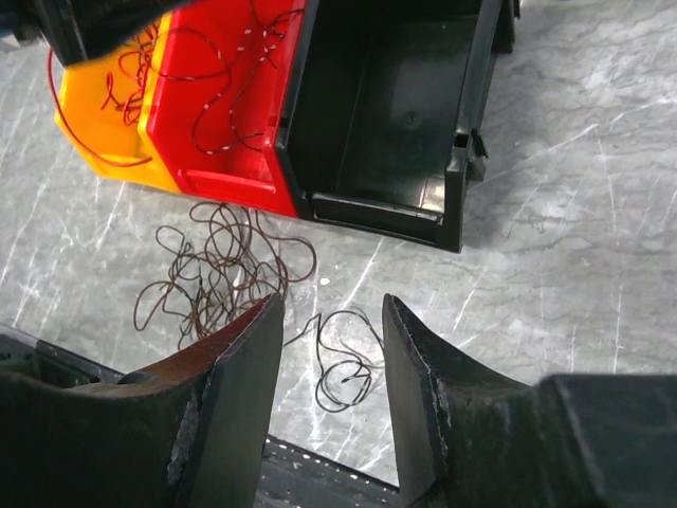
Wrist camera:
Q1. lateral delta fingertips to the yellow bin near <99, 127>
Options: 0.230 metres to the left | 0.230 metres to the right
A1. 0.230 metres to the left

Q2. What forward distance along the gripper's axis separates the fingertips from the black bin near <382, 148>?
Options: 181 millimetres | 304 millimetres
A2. 181 millimetres

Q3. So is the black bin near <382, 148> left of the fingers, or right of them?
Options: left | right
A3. right

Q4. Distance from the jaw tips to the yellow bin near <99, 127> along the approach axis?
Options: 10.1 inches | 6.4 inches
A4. 10.1 inches

